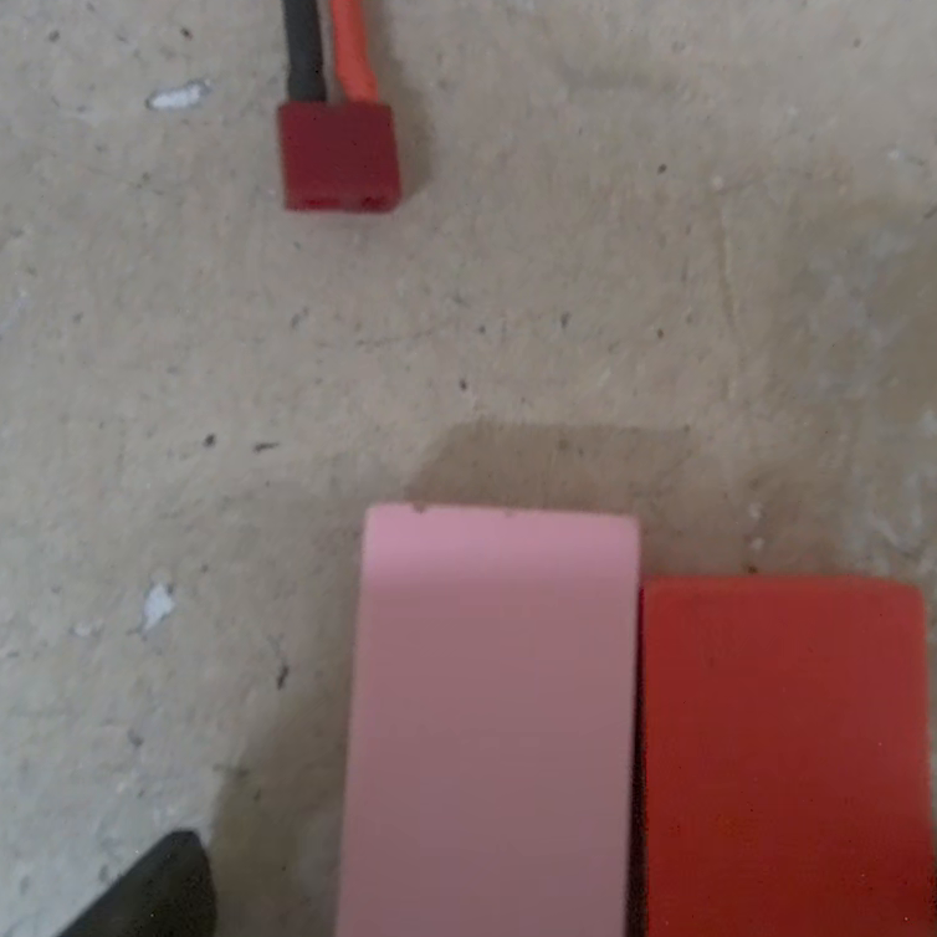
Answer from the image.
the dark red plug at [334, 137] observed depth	98mm
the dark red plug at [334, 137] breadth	13mm
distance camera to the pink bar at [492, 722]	86mm
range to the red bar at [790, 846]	86mm
